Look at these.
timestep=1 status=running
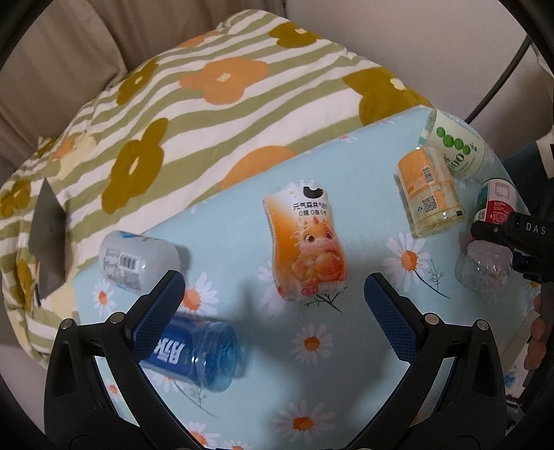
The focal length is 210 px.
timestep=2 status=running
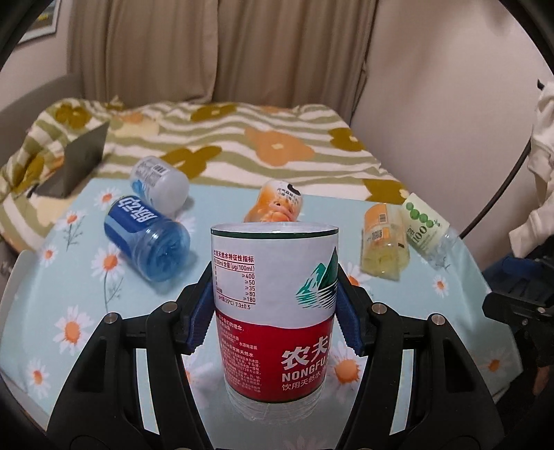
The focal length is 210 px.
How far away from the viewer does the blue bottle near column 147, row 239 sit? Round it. about 16 cm
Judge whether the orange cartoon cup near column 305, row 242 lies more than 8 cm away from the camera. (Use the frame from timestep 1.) yes
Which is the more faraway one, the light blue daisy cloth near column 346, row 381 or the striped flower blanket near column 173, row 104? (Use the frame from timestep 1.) the striped flower blanket
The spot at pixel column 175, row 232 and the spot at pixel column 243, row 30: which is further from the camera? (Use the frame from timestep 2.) the spot at pixel column 243, row 30
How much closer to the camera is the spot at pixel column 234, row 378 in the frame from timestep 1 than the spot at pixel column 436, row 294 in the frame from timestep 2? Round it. 6 cm
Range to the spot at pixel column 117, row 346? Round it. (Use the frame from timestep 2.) about 5 cm
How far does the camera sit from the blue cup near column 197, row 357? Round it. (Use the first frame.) about 12 cm
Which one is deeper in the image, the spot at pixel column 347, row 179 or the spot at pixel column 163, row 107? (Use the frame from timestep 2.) the spot at pixel column 163, row 107
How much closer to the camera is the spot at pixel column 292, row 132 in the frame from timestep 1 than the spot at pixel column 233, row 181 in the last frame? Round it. 21 cm
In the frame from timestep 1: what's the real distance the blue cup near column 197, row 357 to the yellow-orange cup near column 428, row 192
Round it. about 24 cm
